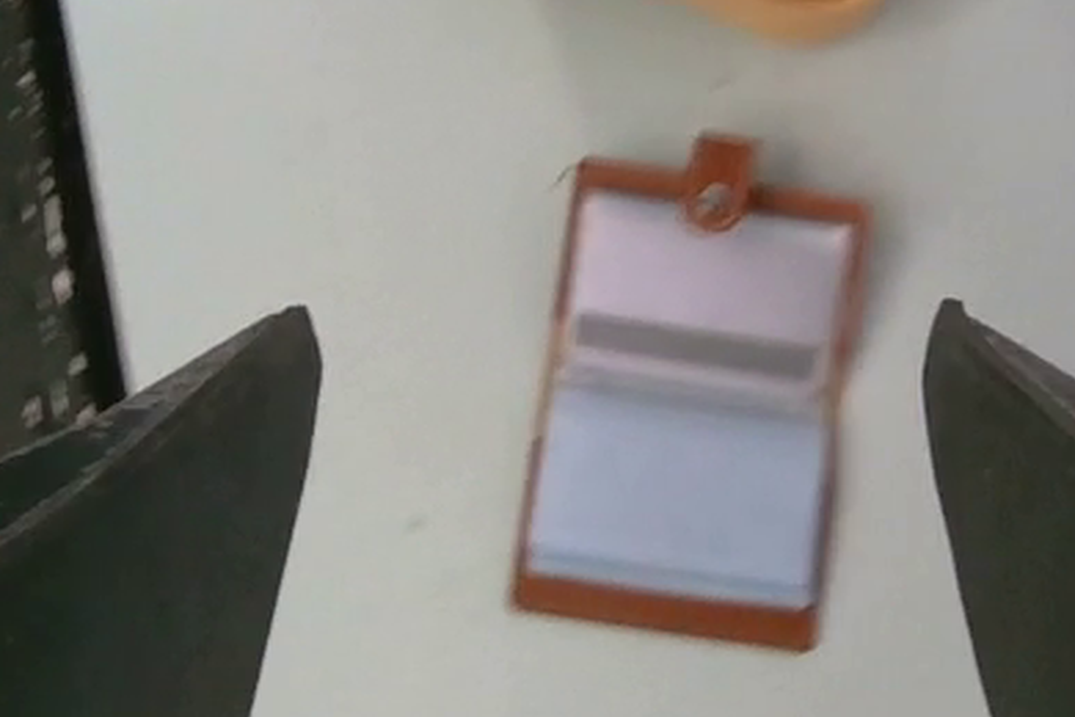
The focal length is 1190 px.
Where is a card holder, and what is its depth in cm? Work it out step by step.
Location: (673, 541)
Endpoints: (661, 631), (731, 139)
Apparent span = sqrt((731 - 661)^2 + (631 - 139)^2) = 497 px
Physical span: about 16.5 cm
Distance from the camera = focal length * physical span / apparent span = 1190 * 16.5 / 497 = 39.5 cm
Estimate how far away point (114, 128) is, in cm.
44.4
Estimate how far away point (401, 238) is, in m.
0.434
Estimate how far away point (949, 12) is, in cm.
45.9
